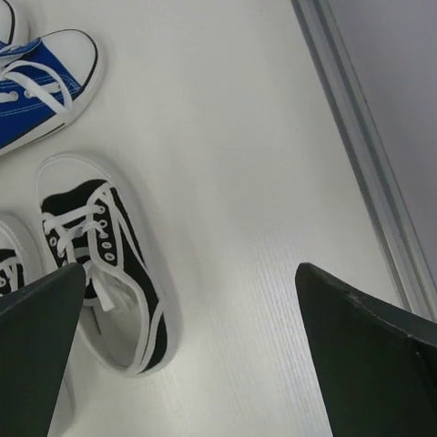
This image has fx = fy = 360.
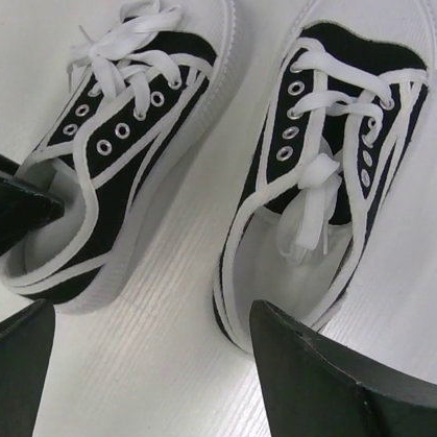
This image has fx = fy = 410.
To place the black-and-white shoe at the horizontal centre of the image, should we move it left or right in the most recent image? left
